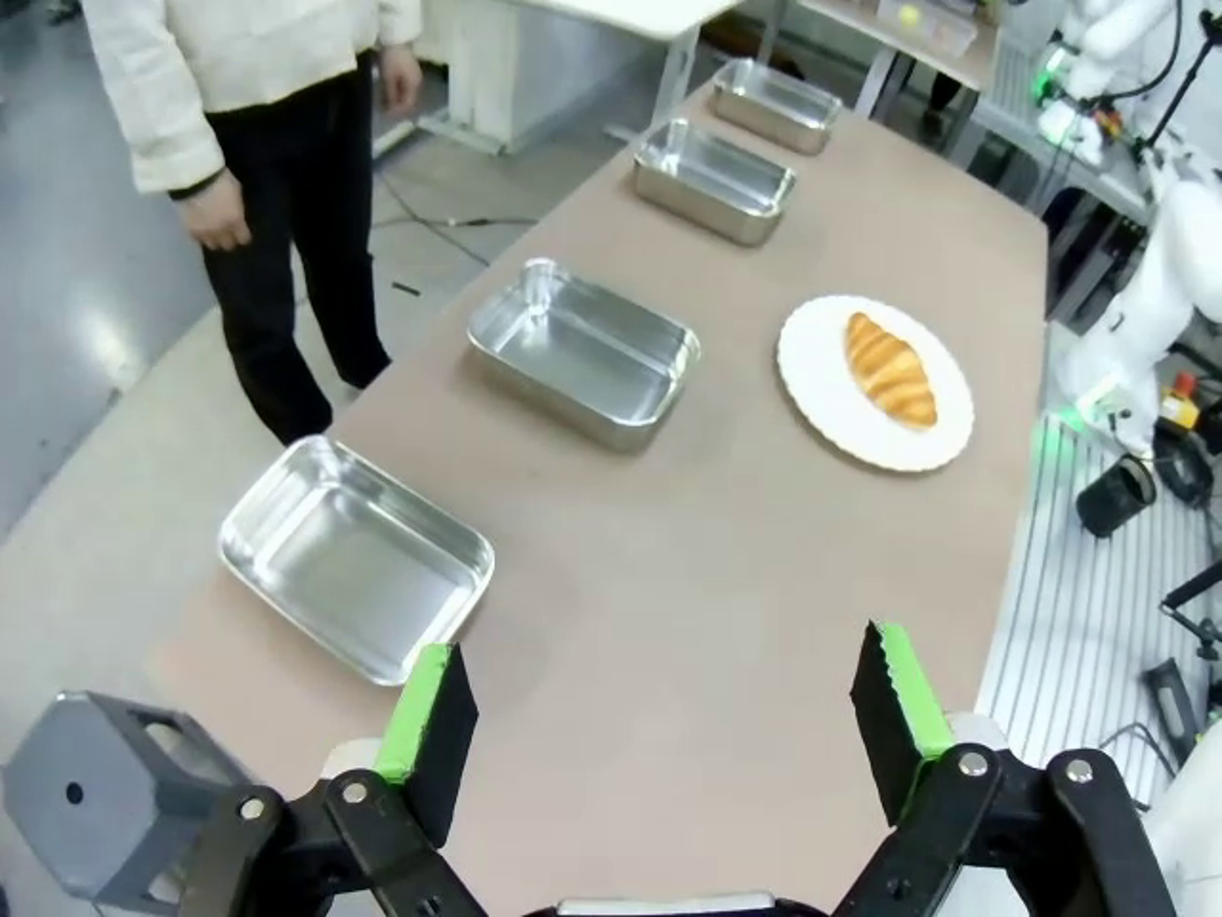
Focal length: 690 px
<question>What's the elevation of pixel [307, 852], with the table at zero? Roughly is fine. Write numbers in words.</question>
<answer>three hundred eighty-eight millimetres</answer>
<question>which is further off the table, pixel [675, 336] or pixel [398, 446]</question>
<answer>pixel [675, 336]</answer>
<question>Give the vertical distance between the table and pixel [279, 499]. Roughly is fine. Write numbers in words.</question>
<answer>twenty-eight millimetres</answer>
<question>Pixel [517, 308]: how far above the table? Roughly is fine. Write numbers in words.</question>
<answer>twenty-seven millimetres</answer>
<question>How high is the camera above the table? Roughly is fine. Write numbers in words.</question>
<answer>four hundred ninety-seven millimetres</answer>
